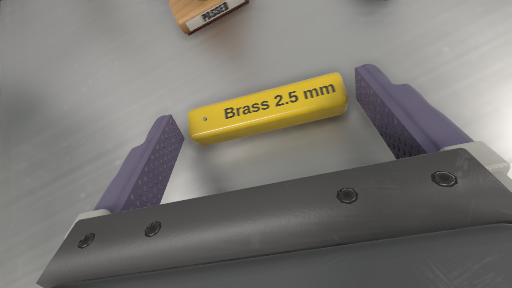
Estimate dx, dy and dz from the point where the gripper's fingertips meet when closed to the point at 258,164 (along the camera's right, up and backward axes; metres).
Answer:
(-0.002, -0.036, -0.011)

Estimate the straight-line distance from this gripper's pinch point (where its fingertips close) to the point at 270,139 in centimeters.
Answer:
2.6

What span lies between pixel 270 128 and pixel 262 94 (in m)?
0.022

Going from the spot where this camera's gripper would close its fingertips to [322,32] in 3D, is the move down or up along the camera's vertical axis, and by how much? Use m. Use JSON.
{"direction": "up", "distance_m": 0.058}

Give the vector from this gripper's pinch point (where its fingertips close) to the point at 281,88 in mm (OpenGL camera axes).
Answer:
(12, 11, -2)

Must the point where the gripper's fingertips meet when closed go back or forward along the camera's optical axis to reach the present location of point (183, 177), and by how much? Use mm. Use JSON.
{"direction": "forward", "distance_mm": 20}

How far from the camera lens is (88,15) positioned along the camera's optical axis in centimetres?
24.9

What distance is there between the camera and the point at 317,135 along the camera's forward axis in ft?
0.523

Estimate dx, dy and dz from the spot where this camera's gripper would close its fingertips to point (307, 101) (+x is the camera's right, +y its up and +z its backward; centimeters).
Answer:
(2.7, 0.2, 0.5)

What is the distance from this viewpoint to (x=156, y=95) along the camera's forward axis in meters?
0.199

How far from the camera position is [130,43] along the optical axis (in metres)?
0.223

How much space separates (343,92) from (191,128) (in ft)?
0.309

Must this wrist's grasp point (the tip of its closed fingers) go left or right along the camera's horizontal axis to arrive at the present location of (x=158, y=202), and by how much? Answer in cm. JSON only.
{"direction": "left", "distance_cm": 5.1}

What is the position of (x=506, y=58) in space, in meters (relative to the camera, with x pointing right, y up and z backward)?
(0.148, 0.051, -0.148)

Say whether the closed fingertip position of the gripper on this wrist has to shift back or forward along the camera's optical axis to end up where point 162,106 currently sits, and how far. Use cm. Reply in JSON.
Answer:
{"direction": "forward", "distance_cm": 4.3}

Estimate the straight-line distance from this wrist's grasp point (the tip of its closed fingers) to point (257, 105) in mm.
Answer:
3

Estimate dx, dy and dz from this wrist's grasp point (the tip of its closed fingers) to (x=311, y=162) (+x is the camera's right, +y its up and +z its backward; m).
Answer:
(0.031, -0.034, -0.004)

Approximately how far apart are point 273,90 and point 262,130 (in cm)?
2.6

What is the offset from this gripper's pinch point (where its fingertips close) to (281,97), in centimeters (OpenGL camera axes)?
(1.2, 0.5, 0.0)

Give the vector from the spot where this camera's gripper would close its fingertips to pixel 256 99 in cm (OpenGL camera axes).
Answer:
(-0.3, 0.5, -0.3)
